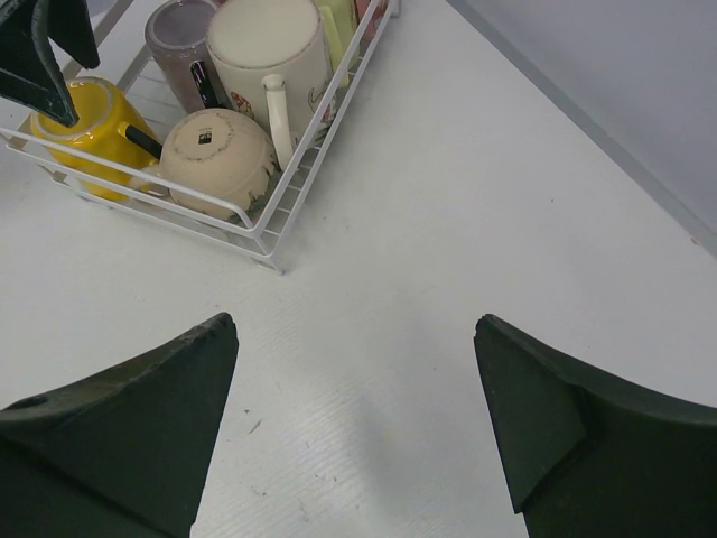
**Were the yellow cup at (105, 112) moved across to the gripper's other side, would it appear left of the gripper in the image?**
No

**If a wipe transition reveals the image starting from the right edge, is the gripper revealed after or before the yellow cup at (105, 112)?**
Before

